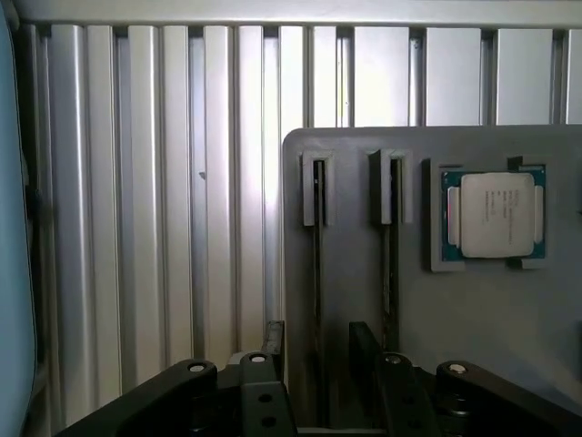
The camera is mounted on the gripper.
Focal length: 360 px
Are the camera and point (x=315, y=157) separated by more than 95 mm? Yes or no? Yes
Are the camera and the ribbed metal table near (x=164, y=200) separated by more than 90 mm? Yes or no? Yes
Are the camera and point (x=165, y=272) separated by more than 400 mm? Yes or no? No
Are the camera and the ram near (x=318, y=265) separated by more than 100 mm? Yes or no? Yes
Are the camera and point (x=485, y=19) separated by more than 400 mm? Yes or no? No
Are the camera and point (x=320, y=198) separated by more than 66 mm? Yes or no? Yes
